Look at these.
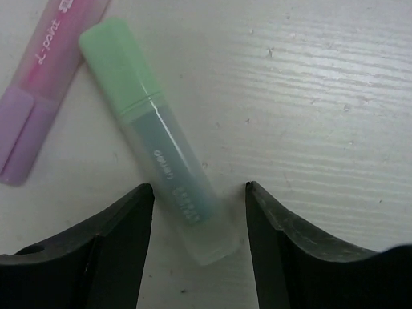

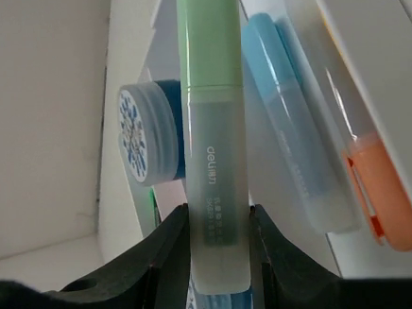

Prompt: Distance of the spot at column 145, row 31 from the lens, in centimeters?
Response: about 42.3 cm

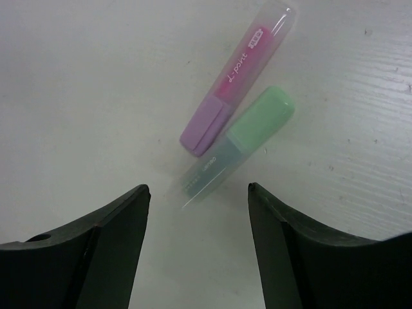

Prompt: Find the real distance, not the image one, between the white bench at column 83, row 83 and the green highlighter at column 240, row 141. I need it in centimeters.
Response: about 17.4 cm

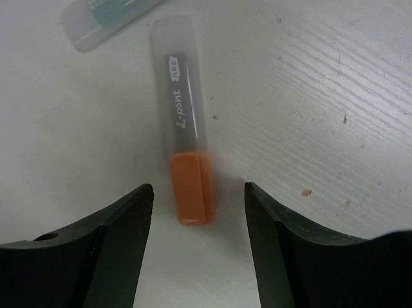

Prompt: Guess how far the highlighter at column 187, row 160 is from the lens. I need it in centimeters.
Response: about 14.1 cm

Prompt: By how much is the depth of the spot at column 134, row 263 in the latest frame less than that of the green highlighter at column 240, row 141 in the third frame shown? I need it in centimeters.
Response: 6.1 cm

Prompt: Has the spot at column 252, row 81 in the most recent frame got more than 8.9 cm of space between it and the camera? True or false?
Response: true

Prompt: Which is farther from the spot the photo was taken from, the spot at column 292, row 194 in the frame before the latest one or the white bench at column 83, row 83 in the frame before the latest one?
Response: the white bench at column 83, row 83 in the frame before the latest one

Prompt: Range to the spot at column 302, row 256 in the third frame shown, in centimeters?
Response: about 6.6 cm

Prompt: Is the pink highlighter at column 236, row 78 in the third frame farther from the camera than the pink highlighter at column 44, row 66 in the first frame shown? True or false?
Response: true

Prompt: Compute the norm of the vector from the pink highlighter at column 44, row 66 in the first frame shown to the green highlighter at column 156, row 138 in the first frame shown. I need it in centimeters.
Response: about 6.2 cm

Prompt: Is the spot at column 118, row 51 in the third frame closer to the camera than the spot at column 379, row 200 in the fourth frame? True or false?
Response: false

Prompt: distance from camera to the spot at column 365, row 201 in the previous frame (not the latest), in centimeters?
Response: about 15.3 cm

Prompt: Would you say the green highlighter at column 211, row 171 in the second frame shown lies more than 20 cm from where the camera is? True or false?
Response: false

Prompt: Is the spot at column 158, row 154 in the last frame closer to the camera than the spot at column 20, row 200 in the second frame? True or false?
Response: true

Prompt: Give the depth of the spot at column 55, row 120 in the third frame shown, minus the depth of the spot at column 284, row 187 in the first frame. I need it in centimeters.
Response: 11.9 cm

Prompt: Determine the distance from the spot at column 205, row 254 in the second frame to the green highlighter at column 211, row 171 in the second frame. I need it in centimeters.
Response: about 3.1 cm

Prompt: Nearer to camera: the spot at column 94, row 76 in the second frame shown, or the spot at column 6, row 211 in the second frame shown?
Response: the spot at column 94, row 76 in the second frame shown

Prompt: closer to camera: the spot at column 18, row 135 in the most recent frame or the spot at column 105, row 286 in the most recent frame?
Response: the spot at column 105, row 286 in the most recent frame

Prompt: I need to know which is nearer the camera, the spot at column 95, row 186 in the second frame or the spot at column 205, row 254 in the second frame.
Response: the spot at column 205, row 254 in the second frame

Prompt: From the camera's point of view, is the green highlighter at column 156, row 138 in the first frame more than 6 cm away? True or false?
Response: true

